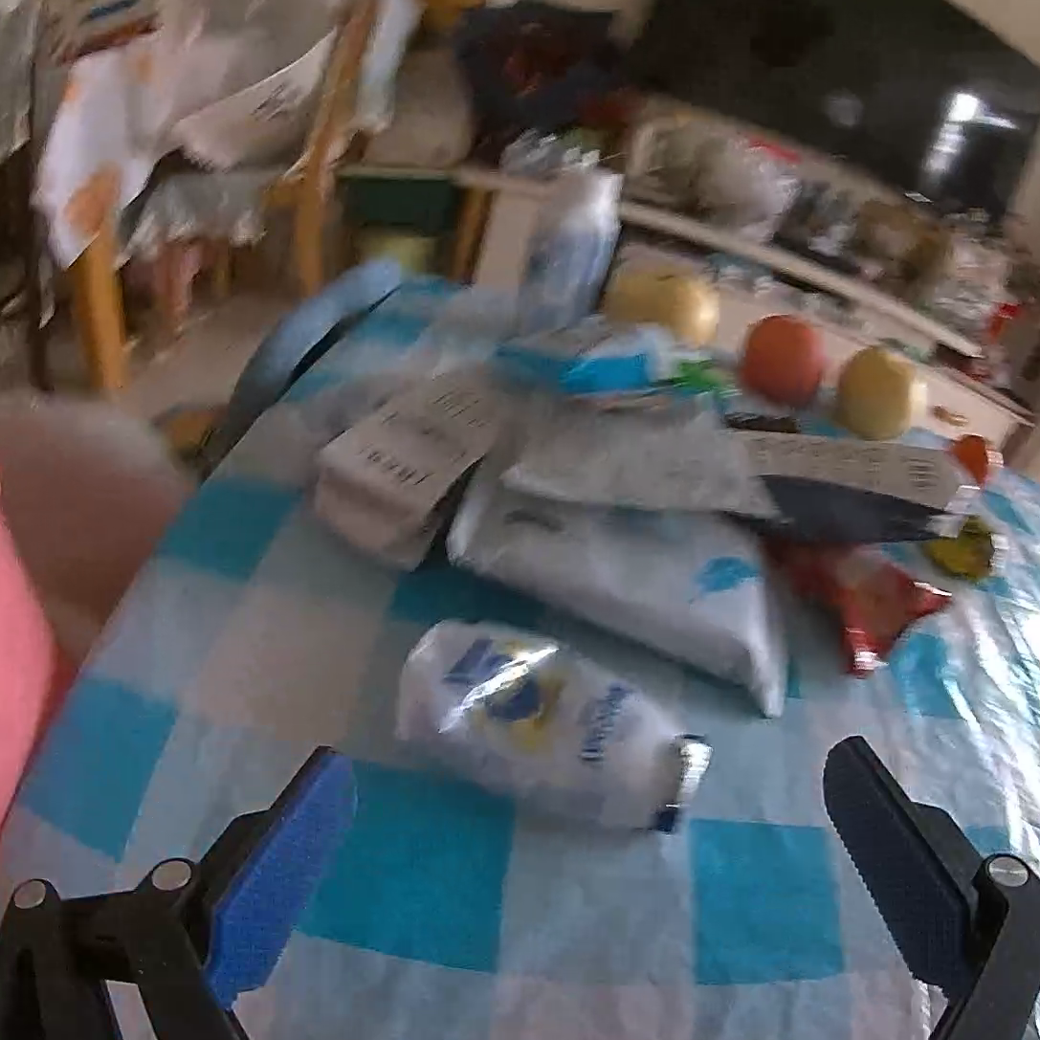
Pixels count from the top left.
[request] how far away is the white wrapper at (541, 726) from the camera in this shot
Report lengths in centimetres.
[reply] 16.9 cm.
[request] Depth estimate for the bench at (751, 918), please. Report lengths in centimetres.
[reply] 15.7 cm.
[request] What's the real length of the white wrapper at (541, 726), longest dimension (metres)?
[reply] 0.093 m.
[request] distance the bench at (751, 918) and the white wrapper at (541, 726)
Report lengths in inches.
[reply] 3.6 in.
